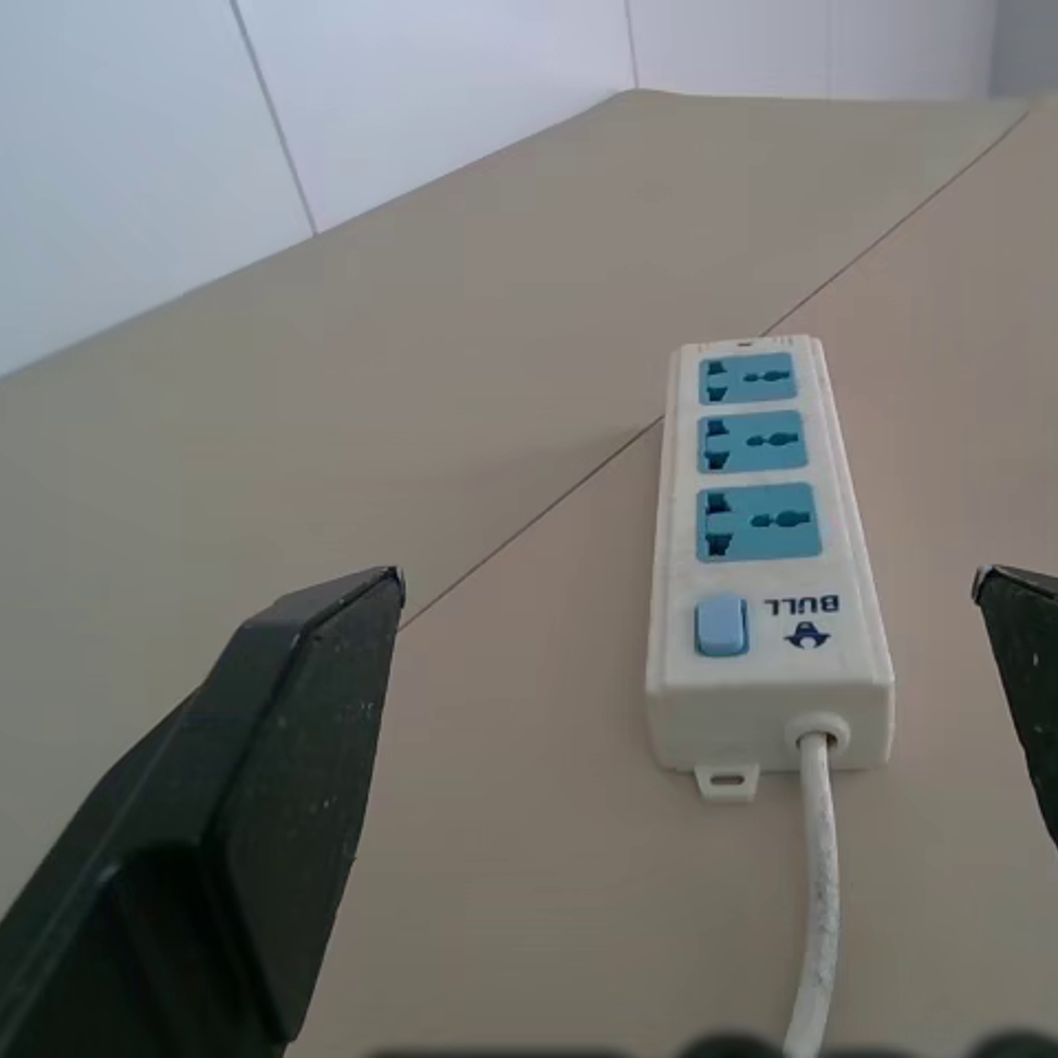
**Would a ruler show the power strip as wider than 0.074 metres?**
No

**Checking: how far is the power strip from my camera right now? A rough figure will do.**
0.23 metres

